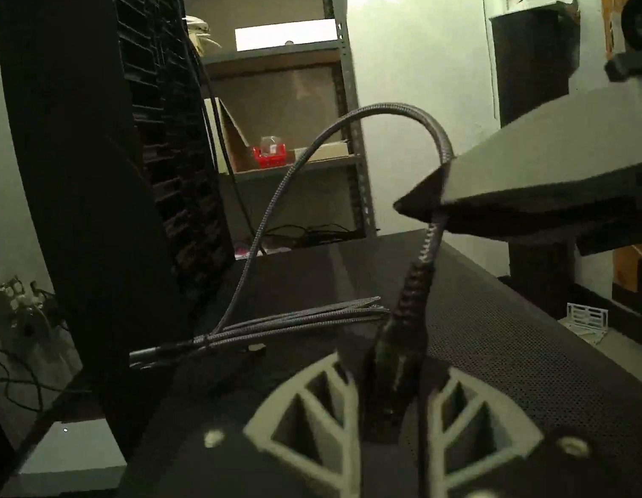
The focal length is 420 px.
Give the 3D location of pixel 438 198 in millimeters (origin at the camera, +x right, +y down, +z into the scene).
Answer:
(30, -13, 103)

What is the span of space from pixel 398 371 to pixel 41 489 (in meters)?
0.95

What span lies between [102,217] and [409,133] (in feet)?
4.76

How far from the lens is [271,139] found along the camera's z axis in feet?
4.85

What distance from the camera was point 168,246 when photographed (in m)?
0.46

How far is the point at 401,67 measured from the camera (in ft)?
5.34

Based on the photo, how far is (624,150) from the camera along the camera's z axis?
0.277 ft

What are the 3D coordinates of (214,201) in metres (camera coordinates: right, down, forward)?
(-0.179, -0.079, 0.710)

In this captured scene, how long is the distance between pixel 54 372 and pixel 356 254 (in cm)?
122.8

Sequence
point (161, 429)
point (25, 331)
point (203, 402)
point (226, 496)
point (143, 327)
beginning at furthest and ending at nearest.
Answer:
point (25, 331) → point (143, 327) → point (203, 402) → point (161, 429) → point (226, 496)

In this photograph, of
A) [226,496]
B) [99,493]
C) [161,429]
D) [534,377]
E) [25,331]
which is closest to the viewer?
[226,496]

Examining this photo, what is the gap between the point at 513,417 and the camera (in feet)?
0.26

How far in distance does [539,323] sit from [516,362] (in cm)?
6.3

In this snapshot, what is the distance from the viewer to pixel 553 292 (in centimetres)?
157.2

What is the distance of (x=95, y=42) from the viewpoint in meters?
0.40

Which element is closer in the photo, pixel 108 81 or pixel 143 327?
pixel 108 81

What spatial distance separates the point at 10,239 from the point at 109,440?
0.88 m

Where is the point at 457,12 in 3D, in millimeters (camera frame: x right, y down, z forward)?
(546, -991, 1587)

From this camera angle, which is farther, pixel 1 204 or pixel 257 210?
pixel 257 210

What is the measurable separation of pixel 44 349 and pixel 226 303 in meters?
1.13

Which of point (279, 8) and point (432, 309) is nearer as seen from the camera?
point (432, 309)

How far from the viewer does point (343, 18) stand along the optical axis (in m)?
1.33

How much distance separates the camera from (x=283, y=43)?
4.455 ft
